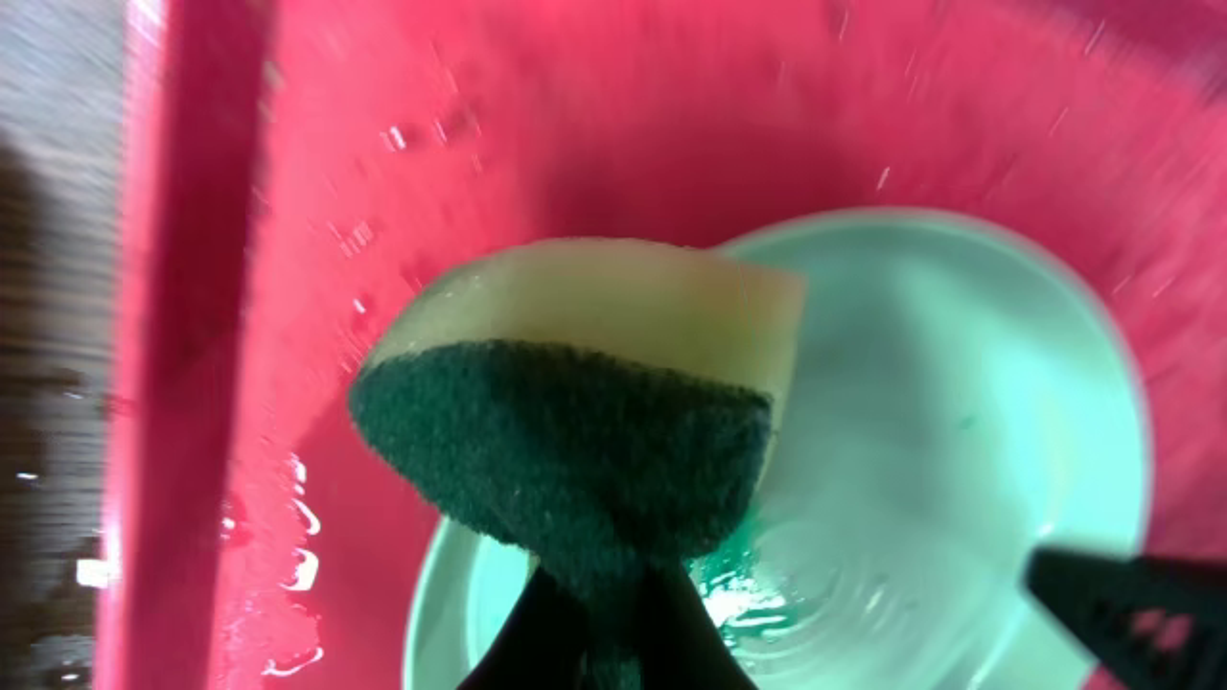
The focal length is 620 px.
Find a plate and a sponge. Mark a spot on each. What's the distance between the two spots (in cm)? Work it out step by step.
Plate: pixel (965, 449), depth: about 16.2 cm
Sponge: pixel (568, 391), depth: about 7.2 cm
Difference across the image: about 10.0 cm
Depth difference = 16.2 - 7.2 = 9.0 cm
Total distance = sqrt(difference across the image^2 + depth difference^2) = sqrt(10.0^2 + 9.0^2) = 13.5 cm
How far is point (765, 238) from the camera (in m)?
0.133
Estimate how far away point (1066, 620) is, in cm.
17.1
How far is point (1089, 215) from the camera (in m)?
0.158
